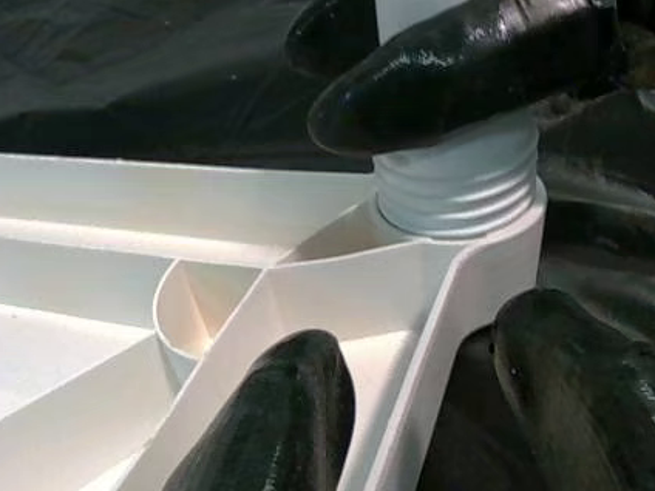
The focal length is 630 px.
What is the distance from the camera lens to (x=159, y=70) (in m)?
0.350

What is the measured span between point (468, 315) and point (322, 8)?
3.93 inches

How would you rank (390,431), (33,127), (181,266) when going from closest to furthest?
(390,431)
(181,266)
(33,127)

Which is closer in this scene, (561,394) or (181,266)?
(561,394)

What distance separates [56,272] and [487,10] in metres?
0.162

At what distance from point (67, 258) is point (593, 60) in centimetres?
17.1

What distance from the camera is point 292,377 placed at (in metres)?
0.080

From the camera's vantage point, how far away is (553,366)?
75 millimetres

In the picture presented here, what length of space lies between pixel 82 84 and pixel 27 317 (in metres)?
0.172

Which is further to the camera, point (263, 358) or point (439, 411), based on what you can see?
point (439, 411)

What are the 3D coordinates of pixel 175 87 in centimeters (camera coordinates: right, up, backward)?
(-7.8, 8.2, -33.2)

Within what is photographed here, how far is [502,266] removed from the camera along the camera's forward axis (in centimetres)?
17.4

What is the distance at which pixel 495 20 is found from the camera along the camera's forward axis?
0.136m

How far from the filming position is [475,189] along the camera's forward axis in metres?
0.162

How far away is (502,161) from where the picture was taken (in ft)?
0.519

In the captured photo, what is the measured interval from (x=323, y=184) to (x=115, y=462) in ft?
0.330

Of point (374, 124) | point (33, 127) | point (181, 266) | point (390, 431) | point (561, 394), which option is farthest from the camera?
point (33, 127)

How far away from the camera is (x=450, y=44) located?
0.450 ft

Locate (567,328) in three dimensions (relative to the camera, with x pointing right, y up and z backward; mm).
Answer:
(31, -11, -79)

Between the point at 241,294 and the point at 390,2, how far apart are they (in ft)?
0.296

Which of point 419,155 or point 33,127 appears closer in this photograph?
point 419,155

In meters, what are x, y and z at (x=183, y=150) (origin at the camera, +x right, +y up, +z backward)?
(-0.064, 0.042, -0.287)

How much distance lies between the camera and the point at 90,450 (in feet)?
0.550
